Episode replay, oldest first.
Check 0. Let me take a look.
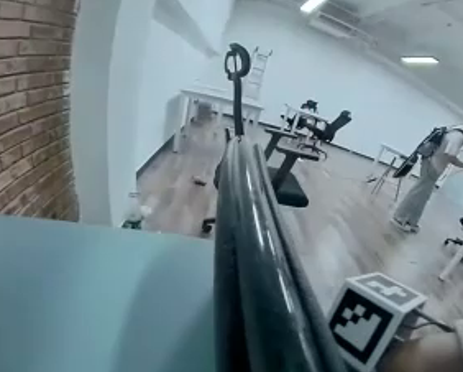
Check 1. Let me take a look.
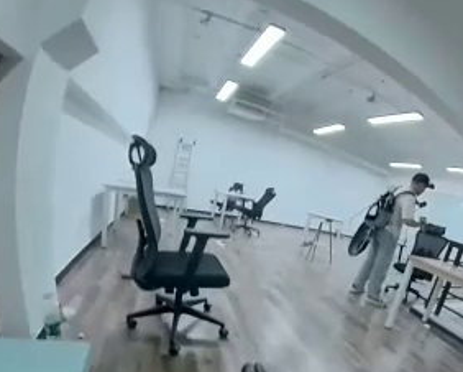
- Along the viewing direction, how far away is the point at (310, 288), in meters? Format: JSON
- {"answer_m": 2.66}
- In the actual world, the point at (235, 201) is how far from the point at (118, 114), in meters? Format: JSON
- {"answer_m": 3.61}
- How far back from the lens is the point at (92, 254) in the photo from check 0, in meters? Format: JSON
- {"answer_m": 0.32}
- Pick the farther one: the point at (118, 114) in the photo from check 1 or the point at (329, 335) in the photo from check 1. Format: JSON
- {"answer": "point at (118, 114) in the photo from check 1"}
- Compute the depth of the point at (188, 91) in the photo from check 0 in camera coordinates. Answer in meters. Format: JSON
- {"answer_m": 3.19}
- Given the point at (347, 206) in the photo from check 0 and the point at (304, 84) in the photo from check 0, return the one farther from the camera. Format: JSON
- {"answer": "point at (304, 84) in the photo from check 0"}
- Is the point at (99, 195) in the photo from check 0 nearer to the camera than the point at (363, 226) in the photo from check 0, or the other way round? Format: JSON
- {"answer": "point at (99, 195) in the photo from check 0"}
